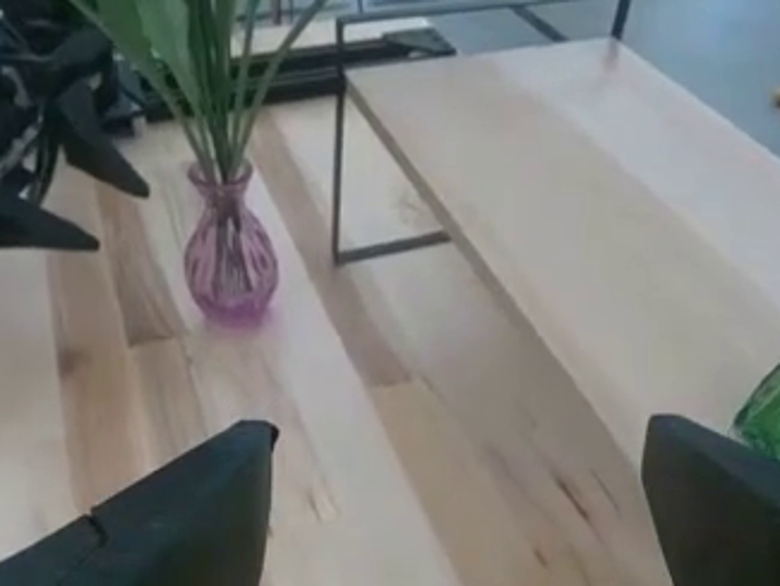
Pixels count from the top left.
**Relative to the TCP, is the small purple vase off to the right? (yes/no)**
No

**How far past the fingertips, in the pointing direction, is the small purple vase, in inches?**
About 14.6 inches

